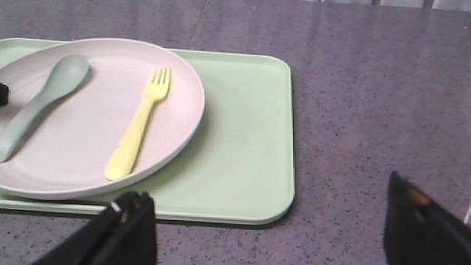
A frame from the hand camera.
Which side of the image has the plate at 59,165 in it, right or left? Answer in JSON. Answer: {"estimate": "left"}
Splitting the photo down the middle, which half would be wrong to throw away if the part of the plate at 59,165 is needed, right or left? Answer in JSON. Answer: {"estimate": "left"}
